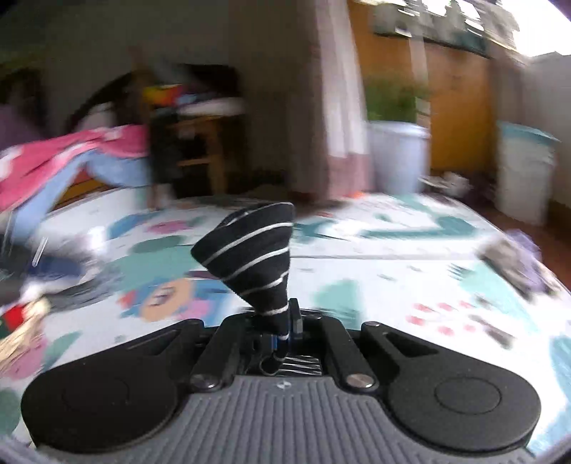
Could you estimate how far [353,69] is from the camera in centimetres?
86.7

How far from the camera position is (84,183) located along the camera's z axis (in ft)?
2.615

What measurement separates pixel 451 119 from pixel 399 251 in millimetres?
1271

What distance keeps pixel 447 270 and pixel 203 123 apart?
1.080 metres

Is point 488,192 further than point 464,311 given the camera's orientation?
Yes

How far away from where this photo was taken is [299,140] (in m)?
0.986

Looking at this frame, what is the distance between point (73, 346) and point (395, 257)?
78.9cm

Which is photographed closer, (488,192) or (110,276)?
(110,276)

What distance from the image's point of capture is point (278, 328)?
0.094 meters

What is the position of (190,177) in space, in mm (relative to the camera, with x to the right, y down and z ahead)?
(-525, -370, 1452)

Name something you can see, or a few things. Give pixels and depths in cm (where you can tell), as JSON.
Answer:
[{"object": "colourful play mat", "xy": [375, 271], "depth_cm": 60.0}, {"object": "black striped cloth", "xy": [250, 250]}, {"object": "potted plant", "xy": [393, 143], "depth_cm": 115.0}, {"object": "curtain", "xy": [339, 107], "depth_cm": 83.4}]

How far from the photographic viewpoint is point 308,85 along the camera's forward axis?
0.747m

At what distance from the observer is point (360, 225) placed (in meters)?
0.881

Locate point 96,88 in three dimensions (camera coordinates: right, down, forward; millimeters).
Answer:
(-1664, -1384, 1672)

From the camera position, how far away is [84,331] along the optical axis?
425 millimetres

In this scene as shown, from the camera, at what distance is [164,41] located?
1418 millimetres

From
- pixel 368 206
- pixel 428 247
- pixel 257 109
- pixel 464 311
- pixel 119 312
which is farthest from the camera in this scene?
pixel 257 109

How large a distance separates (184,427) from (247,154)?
1576mm
